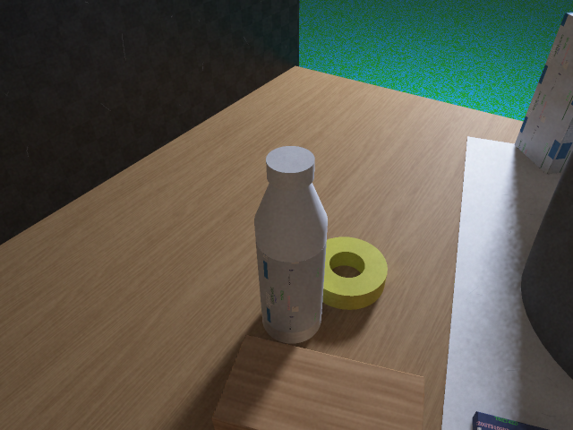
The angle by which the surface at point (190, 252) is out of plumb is 90°.
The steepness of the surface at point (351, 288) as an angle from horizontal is 0°.
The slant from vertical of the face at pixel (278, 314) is 0°.
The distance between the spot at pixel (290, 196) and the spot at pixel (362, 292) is 5.5 inches.
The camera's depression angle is 41°.
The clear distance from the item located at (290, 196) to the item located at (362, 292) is 0.2 inches.
